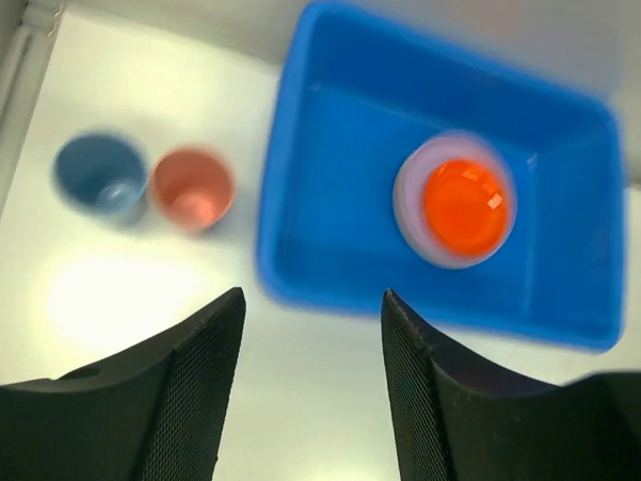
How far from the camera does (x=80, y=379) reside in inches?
2.76

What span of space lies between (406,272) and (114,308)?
0.406 m

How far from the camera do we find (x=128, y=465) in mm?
66

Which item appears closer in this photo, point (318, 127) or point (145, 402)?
point (145, 402)

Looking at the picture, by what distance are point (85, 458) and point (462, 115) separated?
2.337 feet

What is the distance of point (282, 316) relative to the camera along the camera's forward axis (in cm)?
57.5

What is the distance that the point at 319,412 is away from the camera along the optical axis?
1.864 ft

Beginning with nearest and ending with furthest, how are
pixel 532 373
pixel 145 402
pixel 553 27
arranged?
pixel 145 402, pixel 553 27, pixel 532 373

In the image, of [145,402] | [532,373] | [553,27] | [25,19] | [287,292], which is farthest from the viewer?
[532,373]

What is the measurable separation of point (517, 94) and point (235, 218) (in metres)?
0.452

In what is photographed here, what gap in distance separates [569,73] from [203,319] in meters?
0.676

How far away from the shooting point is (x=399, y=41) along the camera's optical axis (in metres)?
0.545

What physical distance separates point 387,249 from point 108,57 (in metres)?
0.471

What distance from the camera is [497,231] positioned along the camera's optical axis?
0.651 metres

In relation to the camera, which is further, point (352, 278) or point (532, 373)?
point (532, 373)

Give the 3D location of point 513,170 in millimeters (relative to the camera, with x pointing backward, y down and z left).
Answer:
(-737, -125, -343)

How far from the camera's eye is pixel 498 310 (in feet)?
2.216

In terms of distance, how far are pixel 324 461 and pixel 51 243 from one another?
447 millimetres

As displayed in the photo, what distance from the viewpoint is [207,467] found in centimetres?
10.3

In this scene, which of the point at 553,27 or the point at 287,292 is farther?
the point at 553,27

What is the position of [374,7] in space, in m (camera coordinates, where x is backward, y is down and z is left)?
(-0.534, -0.297, -0.070)

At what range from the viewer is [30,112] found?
532mm

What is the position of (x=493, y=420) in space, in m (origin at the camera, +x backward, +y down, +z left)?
(-0.049, 0.022, -0.021)
